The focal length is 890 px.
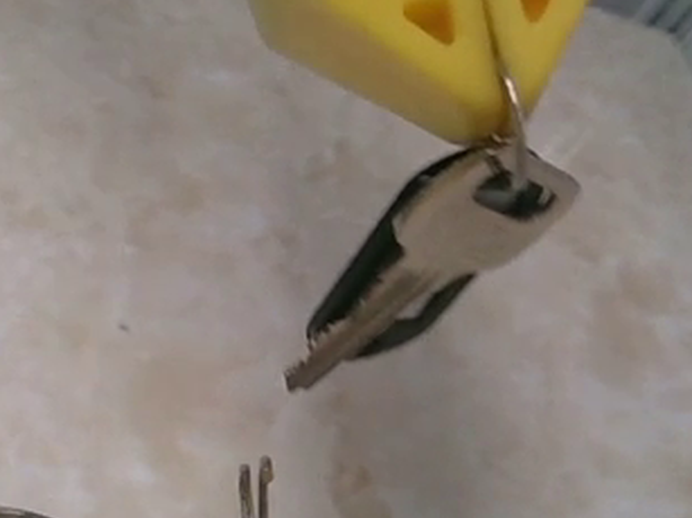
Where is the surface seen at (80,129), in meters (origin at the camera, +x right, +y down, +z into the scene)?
(-0.132, -0.064, 0.434)

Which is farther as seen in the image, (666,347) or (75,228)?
(666,347)

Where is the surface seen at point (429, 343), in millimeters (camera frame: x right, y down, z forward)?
(41, 42, 446)

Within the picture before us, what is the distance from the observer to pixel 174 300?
39.2 centimetres

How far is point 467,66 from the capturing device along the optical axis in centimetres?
10.1

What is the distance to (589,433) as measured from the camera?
1.502 feet

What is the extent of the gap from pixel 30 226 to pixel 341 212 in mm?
171

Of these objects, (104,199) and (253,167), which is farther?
(253,167)

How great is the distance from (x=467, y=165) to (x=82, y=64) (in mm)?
401

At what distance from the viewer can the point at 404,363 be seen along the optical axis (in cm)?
42.9

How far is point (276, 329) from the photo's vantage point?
407 mm

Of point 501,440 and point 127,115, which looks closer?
point 501,440

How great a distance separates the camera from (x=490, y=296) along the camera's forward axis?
19.49 inches

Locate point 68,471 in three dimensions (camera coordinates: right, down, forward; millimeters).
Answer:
(-102, 78, 315)

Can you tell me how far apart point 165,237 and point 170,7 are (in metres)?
0.190

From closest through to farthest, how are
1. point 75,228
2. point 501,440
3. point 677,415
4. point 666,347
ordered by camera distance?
point 75,228, point 501,440, point 677,415, point 666,347

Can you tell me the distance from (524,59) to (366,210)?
39.3 cm

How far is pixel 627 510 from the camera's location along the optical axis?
435 mm

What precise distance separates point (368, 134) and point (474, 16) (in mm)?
447

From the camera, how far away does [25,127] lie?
1.374ft

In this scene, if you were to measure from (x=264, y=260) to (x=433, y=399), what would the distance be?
0.105 metres

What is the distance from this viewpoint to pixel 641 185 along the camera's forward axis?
0.656 metres

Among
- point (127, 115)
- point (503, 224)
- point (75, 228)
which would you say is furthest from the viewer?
point (127, 115)
